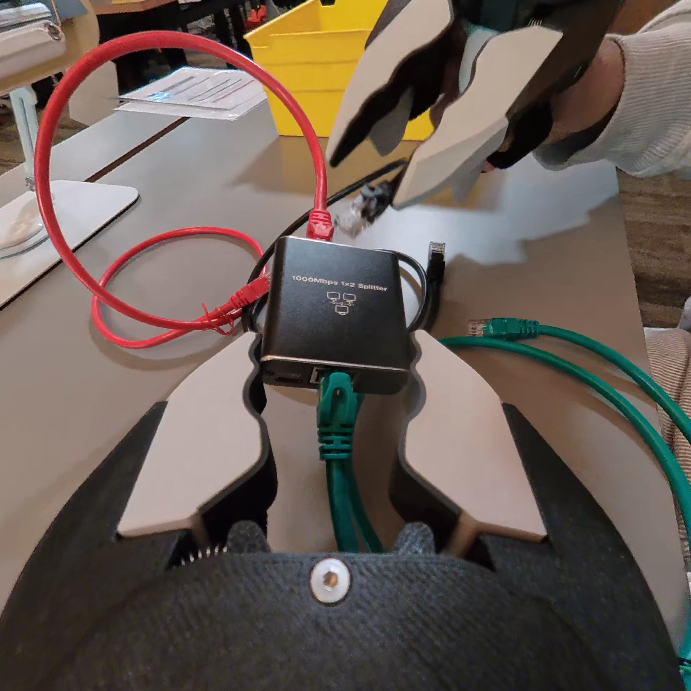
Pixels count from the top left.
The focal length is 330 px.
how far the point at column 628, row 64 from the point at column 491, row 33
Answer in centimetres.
I get 9.6 cm.

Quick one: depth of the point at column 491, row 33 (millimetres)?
173 mm from the camera.

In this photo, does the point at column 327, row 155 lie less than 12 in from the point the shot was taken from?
yes

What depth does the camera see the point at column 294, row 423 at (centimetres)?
Close to 19.4 cm.

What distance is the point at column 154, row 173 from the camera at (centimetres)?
Somewhere near 42.3 cm.

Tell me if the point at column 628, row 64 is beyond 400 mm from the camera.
no

